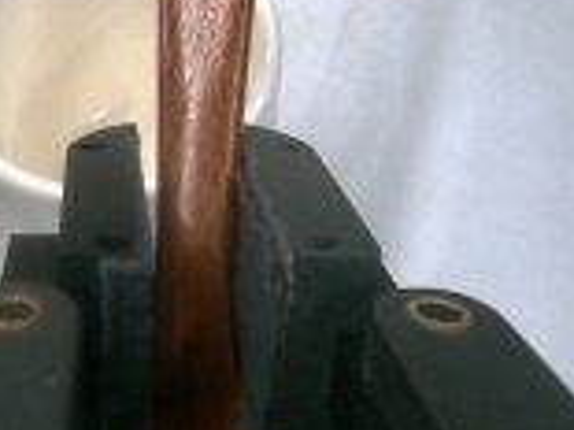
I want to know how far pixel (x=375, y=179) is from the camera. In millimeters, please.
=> approx. 216 millimeters
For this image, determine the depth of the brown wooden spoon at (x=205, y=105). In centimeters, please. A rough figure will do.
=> approx. 9 centimeters
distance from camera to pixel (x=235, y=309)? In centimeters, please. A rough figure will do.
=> approx. 10 centimeters
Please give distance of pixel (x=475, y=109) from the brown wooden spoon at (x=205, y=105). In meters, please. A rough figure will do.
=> approx. 0.15 meters
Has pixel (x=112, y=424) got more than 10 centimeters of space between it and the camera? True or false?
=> false
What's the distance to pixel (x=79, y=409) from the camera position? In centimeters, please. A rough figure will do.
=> approx. 7 centimeters
